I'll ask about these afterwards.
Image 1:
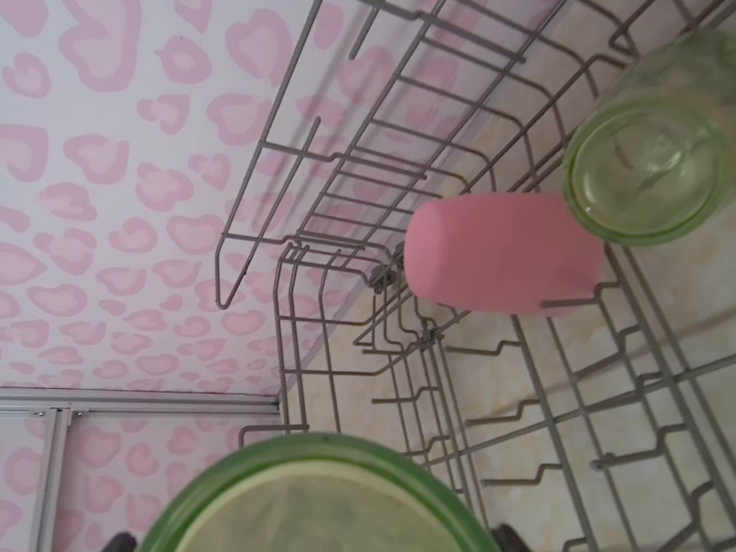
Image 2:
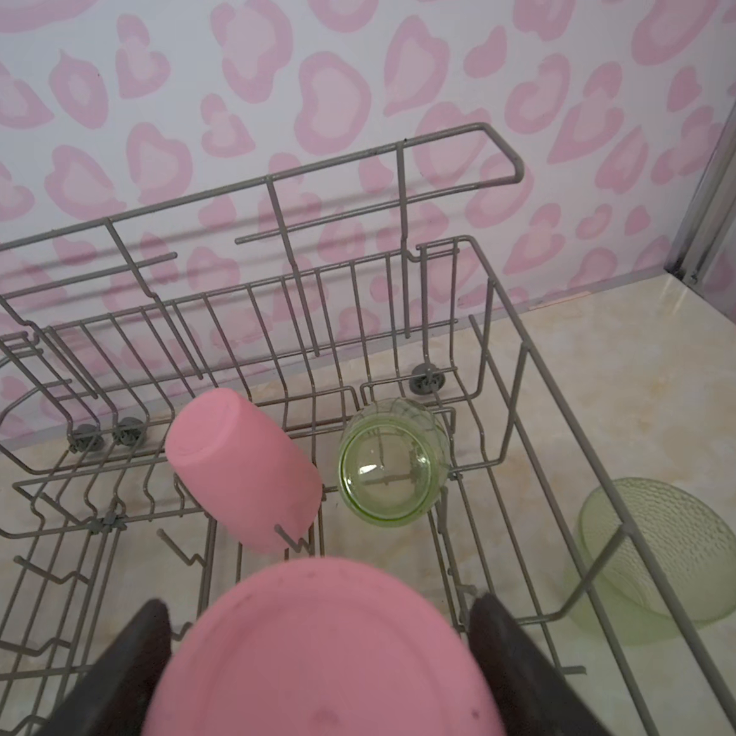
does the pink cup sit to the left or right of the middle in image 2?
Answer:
left
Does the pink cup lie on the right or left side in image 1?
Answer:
right
